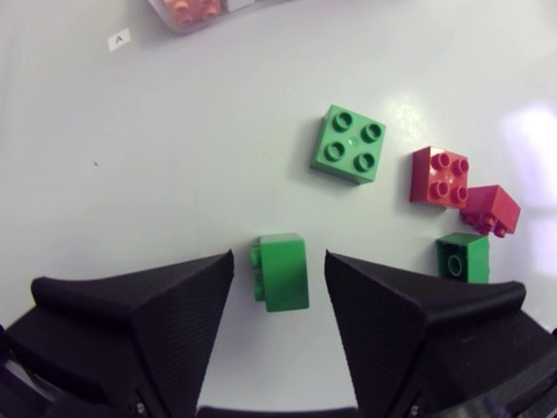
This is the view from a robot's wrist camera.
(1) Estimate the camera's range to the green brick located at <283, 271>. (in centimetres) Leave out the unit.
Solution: 11
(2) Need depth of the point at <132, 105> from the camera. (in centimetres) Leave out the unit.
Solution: 14
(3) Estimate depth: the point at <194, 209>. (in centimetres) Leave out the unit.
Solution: 14
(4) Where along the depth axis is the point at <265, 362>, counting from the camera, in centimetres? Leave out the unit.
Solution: 14
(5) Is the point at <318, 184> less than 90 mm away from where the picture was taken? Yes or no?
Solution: no
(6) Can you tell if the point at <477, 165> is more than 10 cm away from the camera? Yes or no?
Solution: yes
